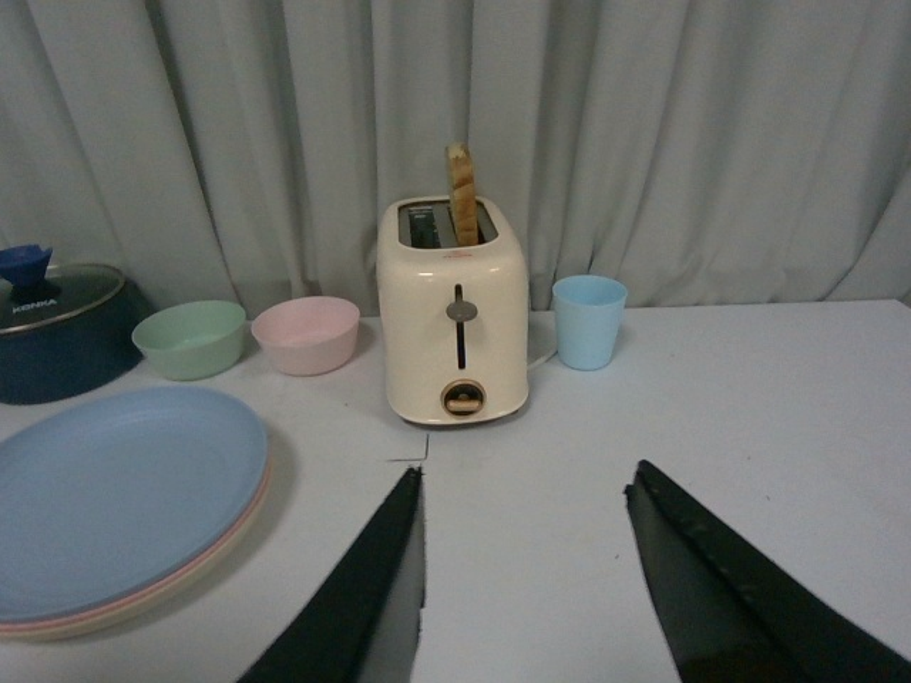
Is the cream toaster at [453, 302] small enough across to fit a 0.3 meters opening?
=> Yes
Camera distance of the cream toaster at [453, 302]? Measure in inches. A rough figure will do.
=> 18 inches
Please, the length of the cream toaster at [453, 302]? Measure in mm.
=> 190 millimeters
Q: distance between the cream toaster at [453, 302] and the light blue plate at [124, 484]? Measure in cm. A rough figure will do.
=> 32 centimeters
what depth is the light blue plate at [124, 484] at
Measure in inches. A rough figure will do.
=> 19 inches
